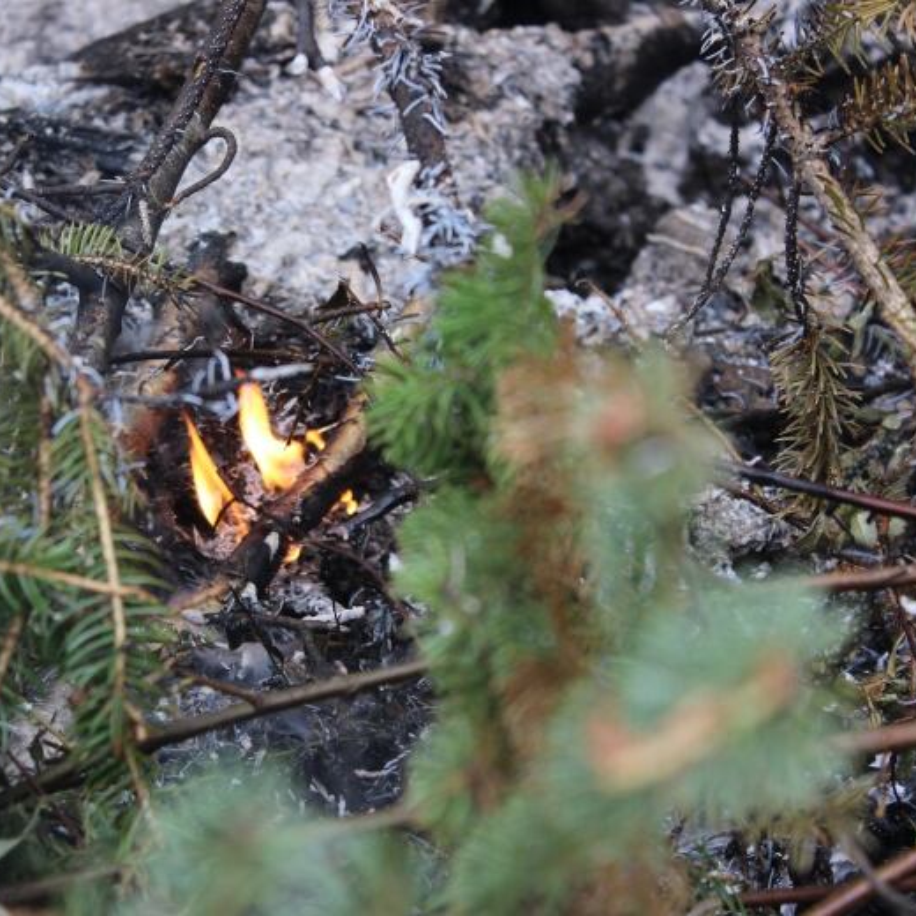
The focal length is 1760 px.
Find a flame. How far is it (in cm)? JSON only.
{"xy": [206, 478], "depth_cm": 86.7}
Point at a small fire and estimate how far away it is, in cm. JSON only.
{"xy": [263, 455], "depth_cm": 88.4}
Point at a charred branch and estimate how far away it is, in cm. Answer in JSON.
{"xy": [231, 719], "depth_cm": 64.5}
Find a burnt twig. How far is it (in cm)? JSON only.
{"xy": [841, 495], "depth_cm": 66.4}
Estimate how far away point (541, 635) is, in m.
0.533
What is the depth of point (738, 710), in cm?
44.6
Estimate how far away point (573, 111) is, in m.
1.093
